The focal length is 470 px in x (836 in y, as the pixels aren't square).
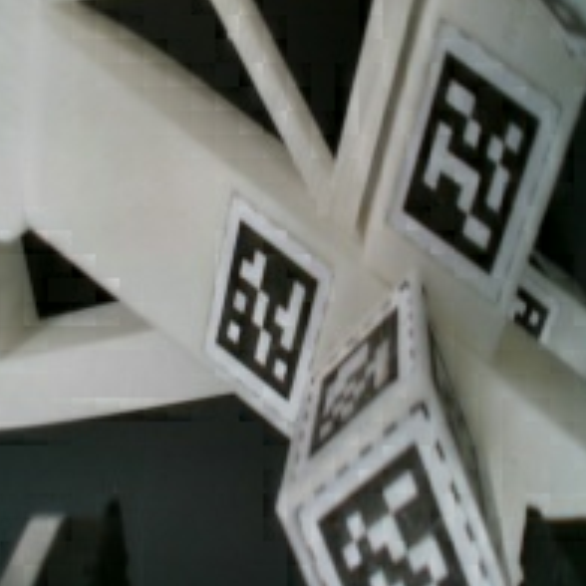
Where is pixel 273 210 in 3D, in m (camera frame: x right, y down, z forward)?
(-0.005, -0.011, 0.111)

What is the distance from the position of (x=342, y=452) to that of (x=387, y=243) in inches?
1.35

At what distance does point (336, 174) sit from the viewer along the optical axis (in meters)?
0.11

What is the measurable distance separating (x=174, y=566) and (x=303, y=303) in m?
0.19

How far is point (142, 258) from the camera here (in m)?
0.12

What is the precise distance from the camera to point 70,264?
23.6 cm

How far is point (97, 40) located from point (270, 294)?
2.15 inches

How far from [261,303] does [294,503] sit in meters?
0.04

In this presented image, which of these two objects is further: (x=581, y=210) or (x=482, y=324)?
(x=581, y=210)

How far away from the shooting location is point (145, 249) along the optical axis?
4.64 inches

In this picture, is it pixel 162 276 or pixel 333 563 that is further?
pixel 162 276

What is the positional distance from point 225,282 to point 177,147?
0.070 feet

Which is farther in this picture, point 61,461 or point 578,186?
point 61,461

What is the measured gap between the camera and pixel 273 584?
0.25m

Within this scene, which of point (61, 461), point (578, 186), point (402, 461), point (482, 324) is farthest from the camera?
point (61, 461)

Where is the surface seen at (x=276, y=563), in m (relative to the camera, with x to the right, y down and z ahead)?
(-0.009, 0.081, 0.251)

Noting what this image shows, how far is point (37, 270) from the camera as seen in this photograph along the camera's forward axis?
0.24 m

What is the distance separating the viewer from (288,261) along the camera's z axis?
112 millimetres

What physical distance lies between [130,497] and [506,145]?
0.23 meters

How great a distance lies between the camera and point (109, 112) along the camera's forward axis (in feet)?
0.37

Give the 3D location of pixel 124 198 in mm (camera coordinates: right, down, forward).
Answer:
(-42, -13, 117)

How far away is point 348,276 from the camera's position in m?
0.11

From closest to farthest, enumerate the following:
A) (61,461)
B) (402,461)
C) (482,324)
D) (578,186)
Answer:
(402,461), (482,324), (578,186), (61,461)
